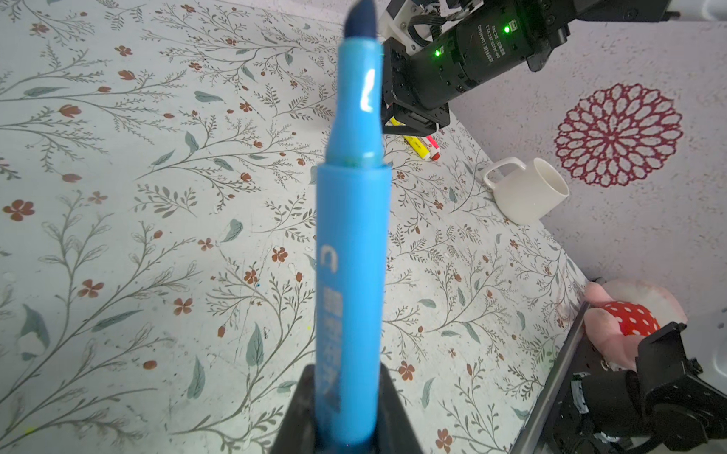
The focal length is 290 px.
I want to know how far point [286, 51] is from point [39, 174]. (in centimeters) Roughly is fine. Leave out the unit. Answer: 37
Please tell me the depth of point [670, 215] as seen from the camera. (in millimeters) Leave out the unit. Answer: 523
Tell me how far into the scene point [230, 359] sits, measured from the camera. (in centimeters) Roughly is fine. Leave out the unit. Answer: 22
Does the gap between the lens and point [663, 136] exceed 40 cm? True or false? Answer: True.
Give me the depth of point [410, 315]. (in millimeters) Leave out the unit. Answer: 332
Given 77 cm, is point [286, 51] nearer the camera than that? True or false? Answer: True.
